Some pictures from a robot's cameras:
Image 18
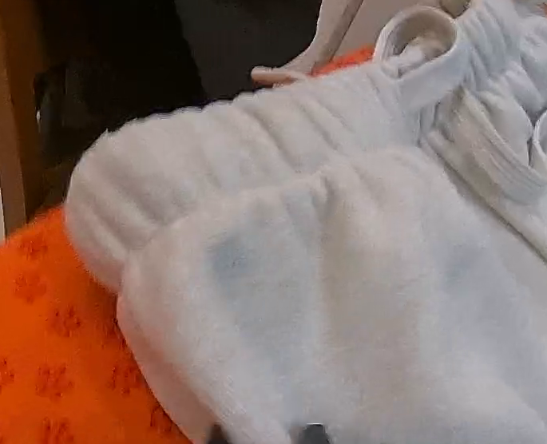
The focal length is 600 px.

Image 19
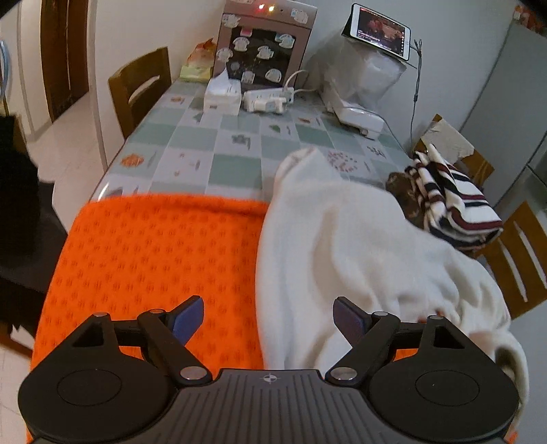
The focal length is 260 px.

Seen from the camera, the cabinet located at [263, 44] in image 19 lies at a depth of 24.0 inches.
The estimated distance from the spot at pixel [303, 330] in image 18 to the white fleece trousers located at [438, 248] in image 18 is 2.3 inches.
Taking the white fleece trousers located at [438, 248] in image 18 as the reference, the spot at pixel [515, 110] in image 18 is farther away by 3.4 inches.
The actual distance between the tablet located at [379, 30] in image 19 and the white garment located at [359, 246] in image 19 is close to 27.2 inches.
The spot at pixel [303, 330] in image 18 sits 6.0 inches from the camera.
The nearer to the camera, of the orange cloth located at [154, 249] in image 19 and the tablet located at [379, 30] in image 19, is the orange cloth.
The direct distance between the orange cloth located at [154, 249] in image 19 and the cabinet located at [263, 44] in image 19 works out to 26.7 inches.
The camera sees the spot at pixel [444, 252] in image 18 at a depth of 7.3 inches.
